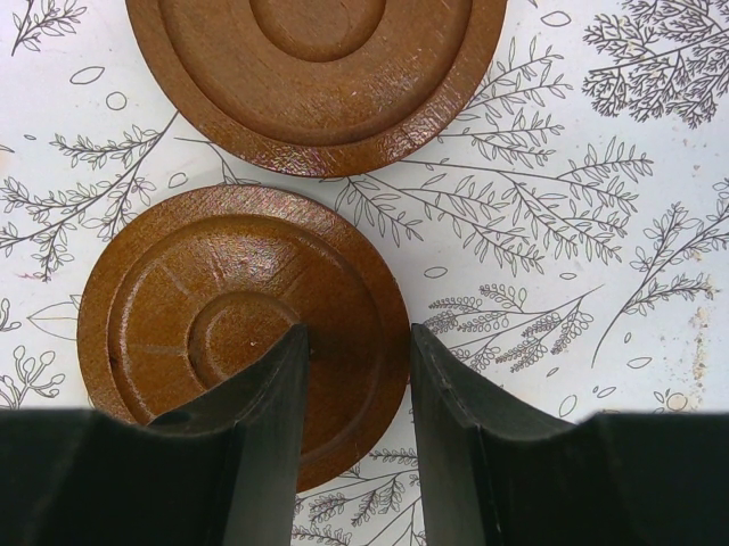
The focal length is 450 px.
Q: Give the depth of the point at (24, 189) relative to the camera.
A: Approximately 14.5 cm.
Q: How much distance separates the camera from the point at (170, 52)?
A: I'd estimate 13.1 cm.
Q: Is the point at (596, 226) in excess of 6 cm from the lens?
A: Yes
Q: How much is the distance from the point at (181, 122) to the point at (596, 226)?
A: 14.4 cm or so.
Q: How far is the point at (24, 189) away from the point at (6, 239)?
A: Just about 1.8 cm.
